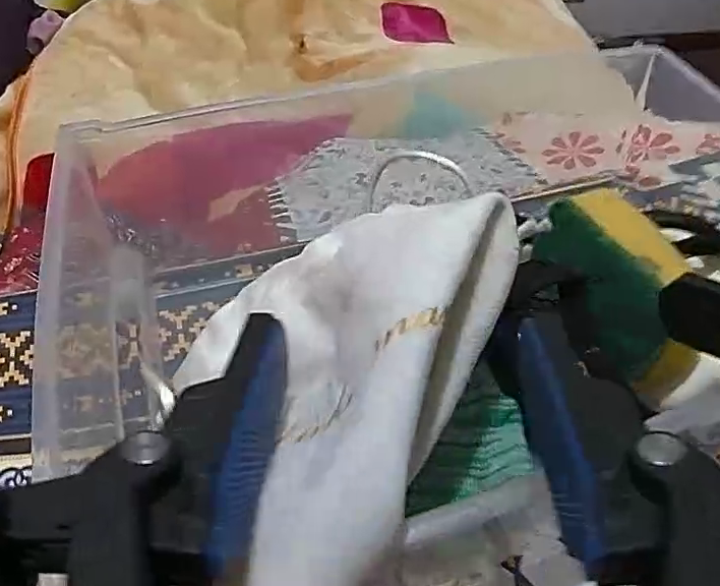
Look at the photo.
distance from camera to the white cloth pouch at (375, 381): 11.1 cm
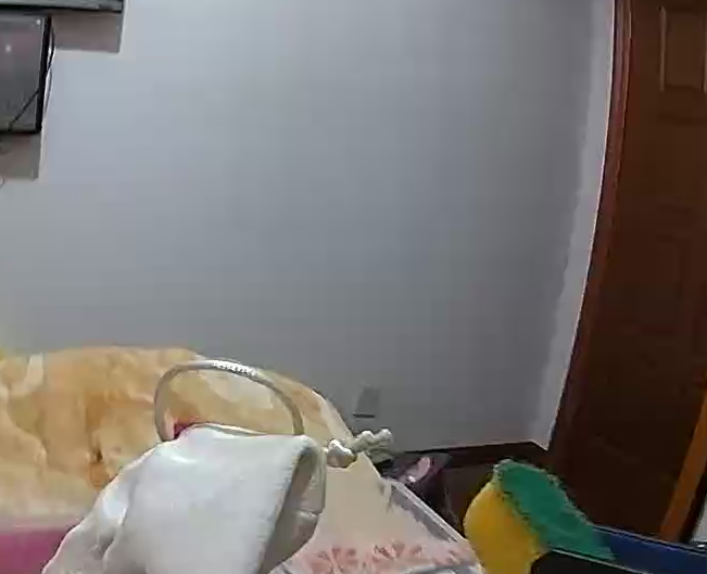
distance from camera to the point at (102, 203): 153.3 cm
